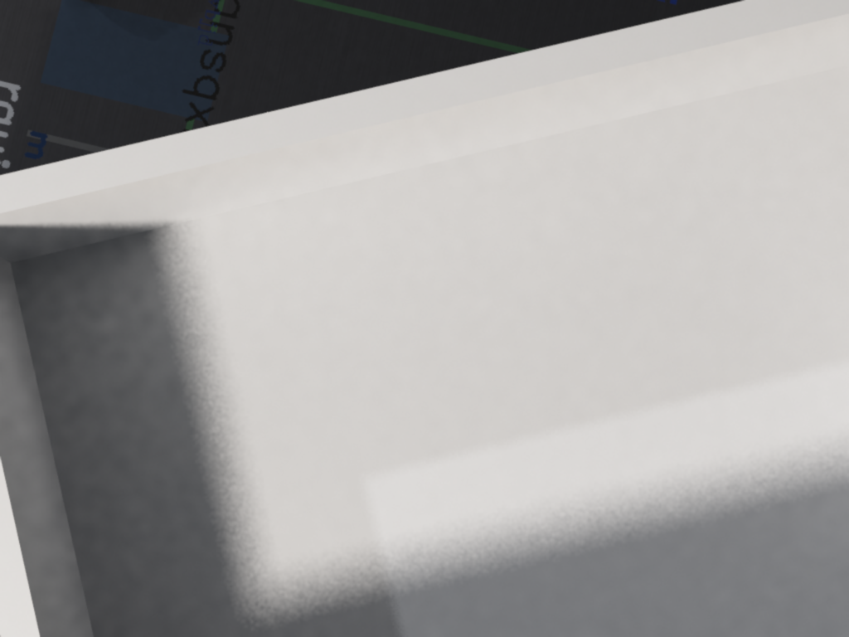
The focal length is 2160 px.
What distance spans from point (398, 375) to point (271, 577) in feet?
0.183

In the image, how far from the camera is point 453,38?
519mm

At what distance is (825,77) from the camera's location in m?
0.515

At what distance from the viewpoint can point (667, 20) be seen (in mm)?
449

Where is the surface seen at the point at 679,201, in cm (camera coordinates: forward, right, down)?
(51.3, 6.1, -2.8)

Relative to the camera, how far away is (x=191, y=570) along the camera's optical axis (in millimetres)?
505

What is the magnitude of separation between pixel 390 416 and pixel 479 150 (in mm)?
67

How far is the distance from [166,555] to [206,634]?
0.021 metres

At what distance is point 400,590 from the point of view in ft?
1.654

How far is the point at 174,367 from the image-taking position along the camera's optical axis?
509 mm

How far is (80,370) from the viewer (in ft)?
1.669

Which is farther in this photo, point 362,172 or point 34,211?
point 362,172

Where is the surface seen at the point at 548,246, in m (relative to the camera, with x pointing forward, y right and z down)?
(0.512, 0.029, -0.017)

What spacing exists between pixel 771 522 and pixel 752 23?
12.4 cm

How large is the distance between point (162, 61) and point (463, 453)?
0.119m

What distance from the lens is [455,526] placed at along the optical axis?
0.506m

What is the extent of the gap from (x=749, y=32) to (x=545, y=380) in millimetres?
103

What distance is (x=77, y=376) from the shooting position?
0.509 metres

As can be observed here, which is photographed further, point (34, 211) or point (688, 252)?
point (688, 252)

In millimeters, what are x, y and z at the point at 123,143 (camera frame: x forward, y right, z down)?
(517, -72, -42)
